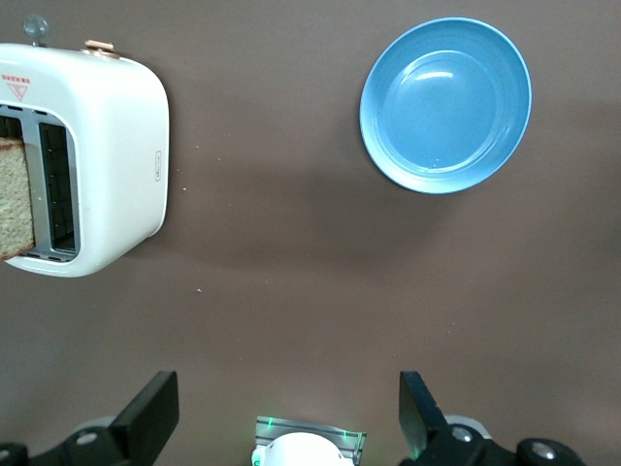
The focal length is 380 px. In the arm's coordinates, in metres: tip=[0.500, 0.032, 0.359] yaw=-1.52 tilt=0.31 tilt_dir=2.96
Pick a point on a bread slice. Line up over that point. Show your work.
Bread slice: at (16, 206)
Where the gripper would land: (324, 179)
Offset right in the picture: about -0.285 m
Offset up in the picture: about 0.019 m (measured parallel to the ground, though from here the point appears below the landing spot)
Picture right, in the arm's axes = (cos(yaw), sin(yaw)) = (cos(-1.52), sin(-1.52)) = (0.051, -0.999)
Picture up, in the arm's axes = (-sin(yaw), cos(yaw)) = (0.999, 0.051)
Move = offset right * picture right + offset up * picture up = -0.285 * (0.051, -0.999) + 0.019 * (0.999, 0.051) = (0.004, 0.286) m
Target = tip + move = (0.500, 0.032) + (0.004, 0.286) = (0.504, 0.318) m
Length of the move = sqrt(0.004^2 + 0.286^2) = 0.286 m
Already lined up (within 0.02 m)? 0.286 >= 0.02, so no
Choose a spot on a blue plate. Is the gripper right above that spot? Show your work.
Blue plate: at (444, 104)
Where the gripper would land: (324, 179)
Offset right in the picture: about 0.148 m
Offset up in the picture: about 0.094 m
Picture right, in the arm's axes = (cos(yaw), sin(yaw)) = (cos(-1.52), sin(-1.52)) = (0.051, -0.999)
Picture up, in the arm's axes = (-sin(yaw), cos(yaw)) = (0.999, 0.051)
Move = offset right * picture right + offset up * picture up = 0.148 * (0.051, -0.999) + 0.094 * (0.999, 0.051) = (0.101, -0.143) m
Target = tip + move = (0.500, 0.032) + (0.101, -0.143) = (0.601, -0.111) m
Length of the move = sqrt(0.101^2 + (-0.143)^2) = 0.175 m
Lined up (within 0.02 m)? 0.175 >= 0.02, so no
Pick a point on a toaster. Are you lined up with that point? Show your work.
Toaster: at (87, 111)
Where the gripper would land: (324, 179)
Offset right in the picture: about -0.204 m
Offset up in the picture: about 0.102 m
Picture right, in the arm's axes = (cos(yaw), sin(yaw)) = (cos(-1.52), sin(-1.52)) = (0.051, -0.999)
Picture up, in the arm's axes = (-sin(yaw), cos(yaw)) = (0.999, 0.051)
Move = offset right * picture right + offset up * picture up = -0.204 * (0.051, -0.999) + 0.102 * (0.999, 0.051) = (0.091, 0.209) m
Target = tip + move = (0.500, 0.032) + (0.091, 0.209) = (0.591, 0.241) m
Length of the move = sqrt(0.091^2 + 0.209^2) = 0.228 m
Lined up (within 0.02 m)? 0.228 >= 0.02, so no
